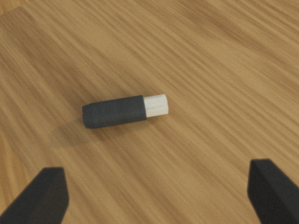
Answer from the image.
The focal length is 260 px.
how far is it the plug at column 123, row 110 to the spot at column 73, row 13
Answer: 4.9 in.
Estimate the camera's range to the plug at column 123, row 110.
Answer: 6.6 in.
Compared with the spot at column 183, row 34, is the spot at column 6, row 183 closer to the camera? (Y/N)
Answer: Y.
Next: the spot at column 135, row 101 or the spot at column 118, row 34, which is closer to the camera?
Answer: The spot at column 135, row 101.
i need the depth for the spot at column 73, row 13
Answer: 9.4 in.
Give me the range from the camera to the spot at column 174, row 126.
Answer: 6.9 in.
